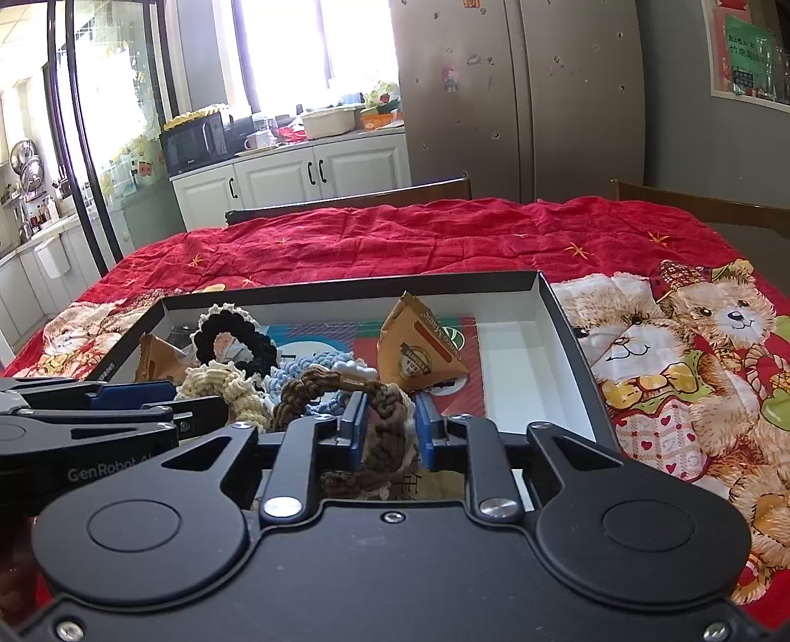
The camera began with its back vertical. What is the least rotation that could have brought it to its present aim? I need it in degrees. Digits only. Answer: 35
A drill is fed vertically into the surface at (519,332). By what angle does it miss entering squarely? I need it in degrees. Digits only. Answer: 1
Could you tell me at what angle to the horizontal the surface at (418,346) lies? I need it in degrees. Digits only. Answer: 50
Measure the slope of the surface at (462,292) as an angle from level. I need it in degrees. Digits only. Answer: 71
